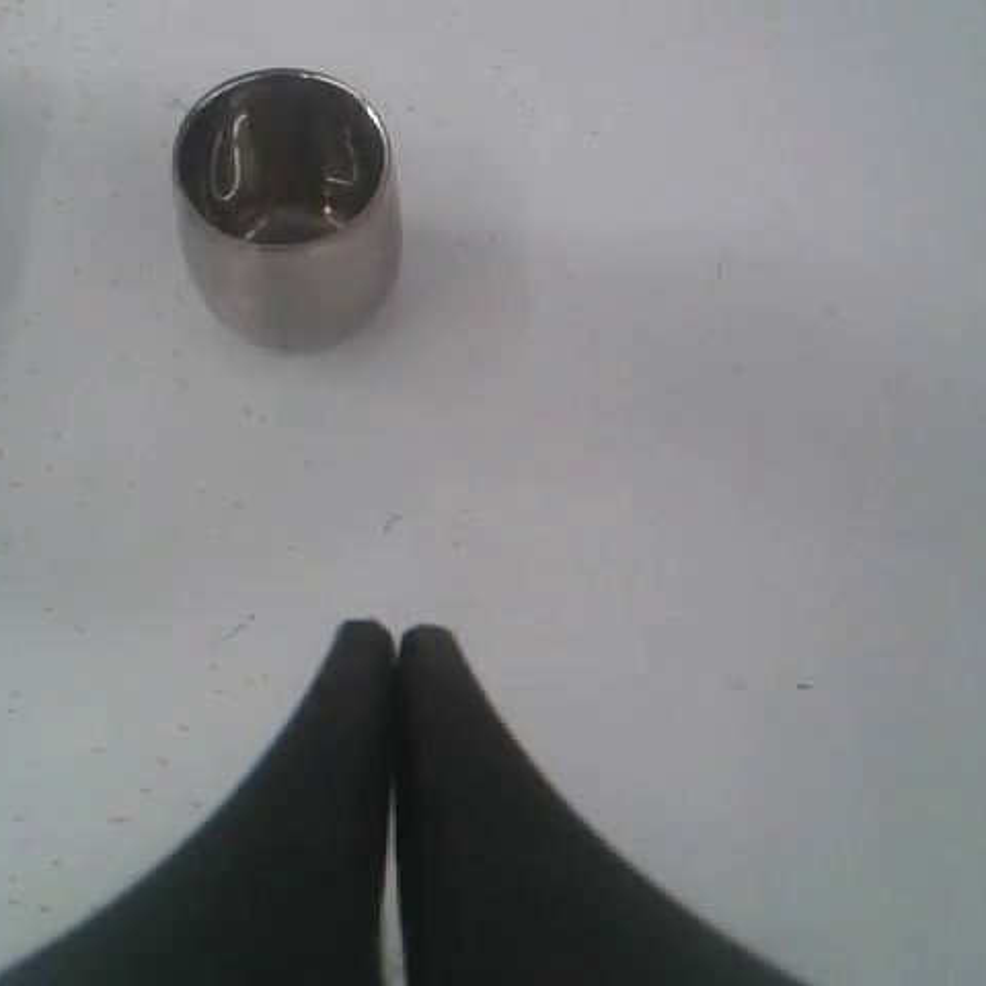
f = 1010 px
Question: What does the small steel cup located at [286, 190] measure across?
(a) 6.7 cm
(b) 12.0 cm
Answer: a

